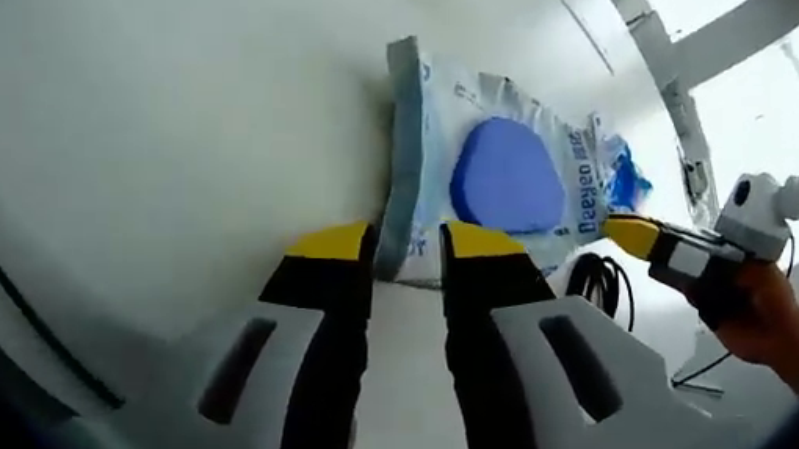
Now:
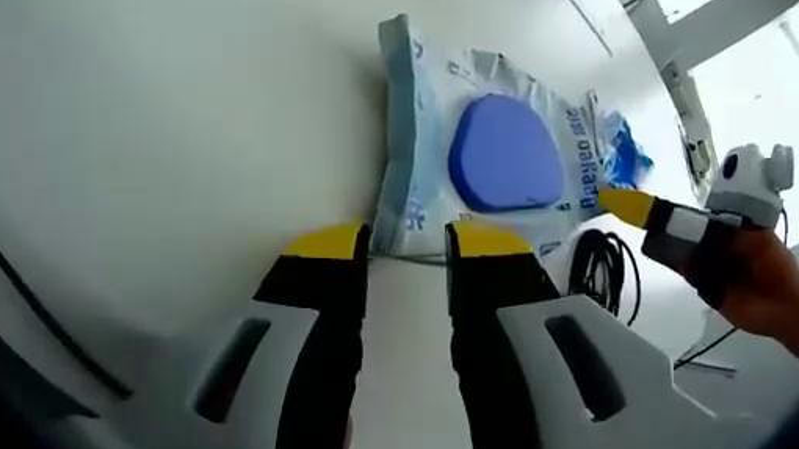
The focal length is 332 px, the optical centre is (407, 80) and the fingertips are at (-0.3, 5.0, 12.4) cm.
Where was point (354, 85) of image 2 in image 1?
[360, 104]
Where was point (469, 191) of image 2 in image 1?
[470, 216]
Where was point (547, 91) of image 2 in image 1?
[551, 115]
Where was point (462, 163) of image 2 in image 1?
[465, 187]
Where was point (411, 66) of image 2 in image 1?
[420, 89]
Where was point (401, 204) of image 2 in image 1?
[404, 230]
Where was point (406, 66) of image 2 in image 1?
[415, 89]
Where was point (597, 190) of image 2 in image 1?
[597, 215]
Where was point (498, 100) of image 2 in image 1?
[503, 124]
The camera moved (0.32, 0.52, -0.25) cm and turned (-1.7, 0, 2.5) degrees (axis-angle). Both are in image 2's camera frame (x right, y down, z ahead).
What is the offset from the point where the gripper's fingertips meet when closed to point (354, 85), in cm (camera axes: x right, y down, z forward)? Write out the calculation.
Match in image 1: (360, 104)
Lens distortion: small
Without the rotation = (360, 104) rotated by (1.7, 0, -2.5) degrees = (361, 96)
Disparity in y = 96 - 85 = 11 px
Pixels from centre = 96 - 80 = 16 px
Depth = (focal length * move down - pixels from centre * move ahead) / disparity = (332 * 0.52 - 16 * (-0.25)) / 11 = (172.64 - (-4)) / 11 = 176.64 / 11 = 16.1 cm
Right of the camera = (x - centre x) * depth / focal length = (354 - 407) * 16.1 / 332 = -2.6 cm
Down from the camera = (y - centre y) * depth / focal length = (85 - 80) * 16.1 / 332 = 0.2 cm
Offset = (right, down, depth) - fingertips = (-2.6, 0.2, 16.1) - (-0.3, 5.0, 12.4) = (-2.3, -4.8, 3.7) cm
Between the fingers? no
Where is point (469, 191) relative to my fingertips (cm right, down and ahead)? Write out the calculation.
Match in image 1: (470, 216)
Lens distortion: too large to triangulate
Depth by eye ≈ 15.3 cm
Right of the camera ≈ 3.0 cm
Down from the camera ≈ 5.4 cm
Offset = (right, down, depth) - fingertips = (3.0, 5.4, 15.3) - (-0.3, 5.0, 12.4) = (3.3, 0.4, 2.9) cm
Between the fingers? no
